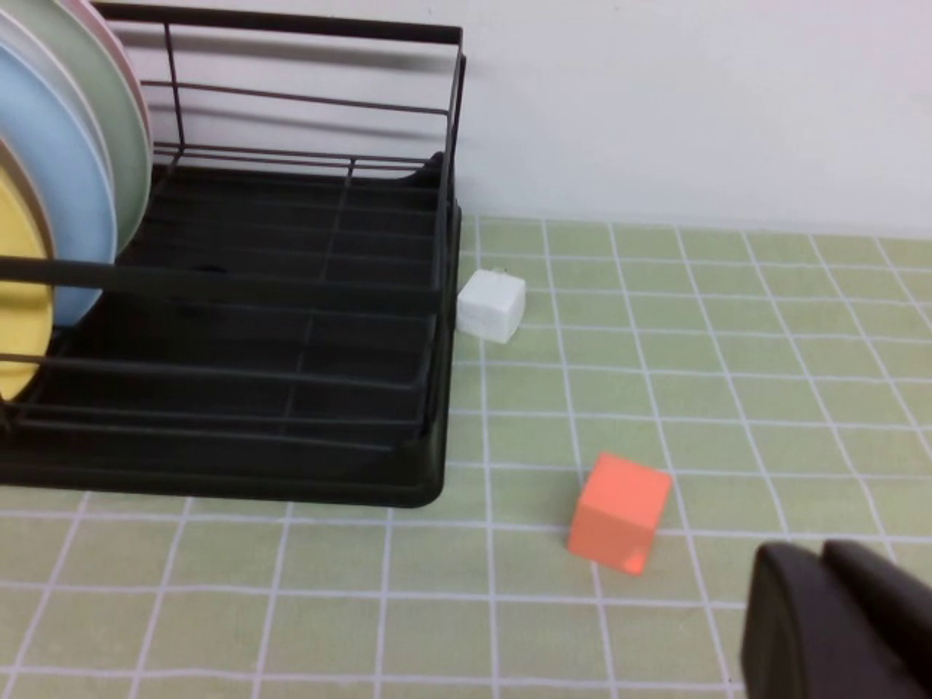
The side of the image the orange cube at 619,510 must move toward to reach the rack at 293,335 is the left.
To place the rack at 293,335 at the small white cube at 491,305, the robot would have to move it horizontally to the right in the image.
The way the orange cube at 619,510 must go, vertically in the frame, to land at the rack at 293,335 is up.
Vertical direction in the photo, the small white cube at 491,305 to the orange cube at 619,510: down.
